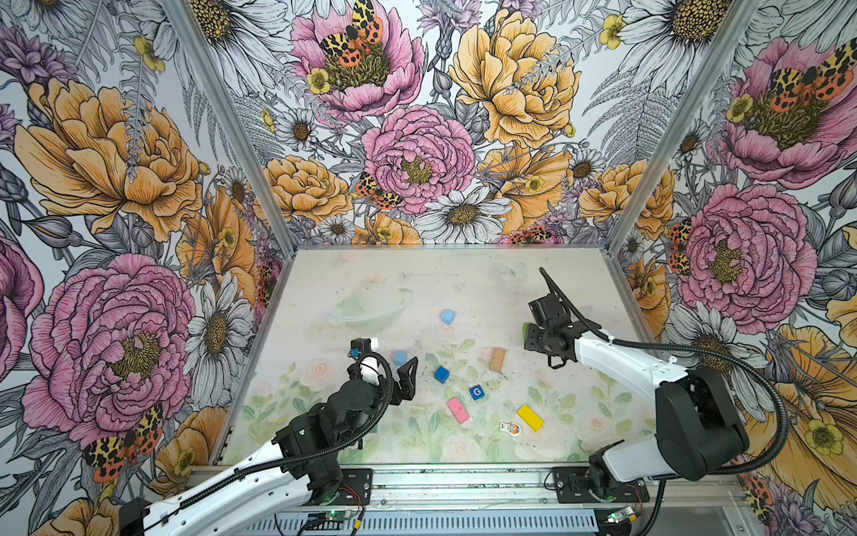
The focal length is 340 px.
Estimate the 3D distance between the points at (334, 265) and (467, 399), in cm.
64.3
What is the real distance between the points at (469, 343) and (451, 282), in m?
0.23
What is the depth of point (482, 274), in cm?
116.5
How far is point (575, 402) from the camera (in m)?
0.88
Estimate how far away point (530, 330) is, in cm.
83.6
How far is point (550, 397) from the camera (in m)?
0.89
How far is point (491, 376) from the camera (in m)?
0.93
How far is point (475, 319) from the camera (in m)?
1.05
